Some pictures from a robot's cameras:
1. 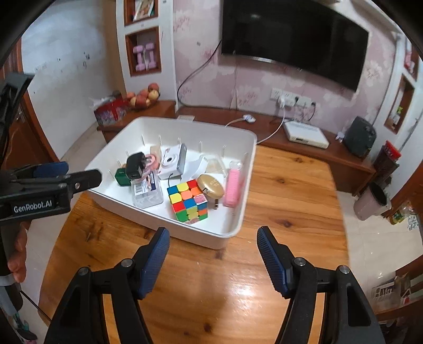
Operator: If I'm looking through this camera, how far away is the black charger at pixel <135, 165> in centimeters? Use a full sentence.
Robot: The depth of the black charger at pixel <135, 165> is 27.4 cm.
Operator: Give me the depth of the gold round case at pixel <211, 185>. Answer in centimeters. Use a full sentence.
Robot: Along the camera's viewing axis, the gold round case at pixel <211, 185> is 26.7 cm out.
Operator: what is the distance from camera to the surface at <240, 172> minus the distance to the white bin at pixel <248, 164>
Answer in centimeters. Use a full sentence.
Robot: The difference in camera distance, the surface at <240, 172> minus the white bin at pixel <248, 164>, is 5.6 cm.
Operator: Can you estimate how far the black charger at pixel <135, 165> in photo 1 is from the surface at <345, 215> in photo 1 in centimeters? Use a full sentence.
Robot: The segment joining the surface at <345, 215> in photo 1 and the black charger at pixel <135, 165> in photo 1 has a length of 145.9 cm.
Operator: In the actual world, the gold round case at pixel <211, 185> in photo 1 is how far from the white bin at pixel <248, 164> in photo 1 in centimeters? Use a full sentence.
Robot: Taking depth into account, the gold round case at pixel <211, 185> in photo 1 and the white bin at pixel <248, 164> in photo 1 are 7.9 cm apart.
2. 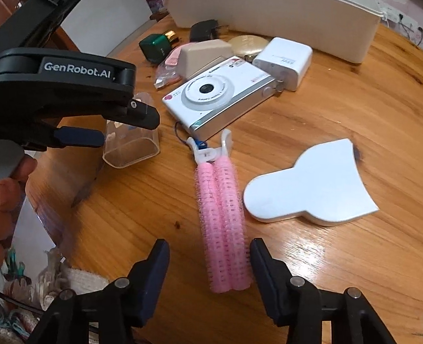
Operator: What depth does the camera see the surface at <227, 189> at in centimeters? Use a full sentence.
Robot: Along the camera's viewing axis, the surface at <227, 189> is 11.7 cm out.
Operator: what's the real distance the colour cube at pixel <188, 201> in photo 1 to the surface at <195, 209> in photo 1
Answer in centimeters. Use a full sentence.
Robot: Taking depth into account, the colour cube at pixel <188, 201> in photo 1 and the surface at <195, 209> in photo 1 are 1.6 cm apart.
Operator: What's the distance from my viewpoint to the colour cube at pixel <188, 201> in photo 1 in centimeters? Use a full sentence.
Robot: The distance from the camera to the colour cube at pixel <188, 201> in photo 1 comes out to 25.2 cm.
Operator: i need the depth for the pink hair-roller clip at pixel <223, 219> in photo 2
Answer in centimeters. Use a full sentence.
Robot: Along the camera's viewing axis, the pink hair-roller clip at pixel <223, 219> in photo 2 is 11.3 cm out.
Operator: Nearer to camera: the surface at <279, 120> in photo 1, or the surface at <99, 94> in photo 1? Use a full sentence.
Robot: Of the surface at <279, 120> in photo 1 and the surface at <99, 94> in photo 1, the shallower in depth is the surface at <279, 120> in photo 1.
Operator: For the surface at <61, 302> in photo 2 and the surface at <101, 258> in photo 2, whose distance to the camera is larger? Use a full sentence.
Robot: Comparing the surface at <61, 302> in photo 2 with the surface at <101, 258> in photo 2, the object at greater depth is the surface at <101, 258> in photo 2.
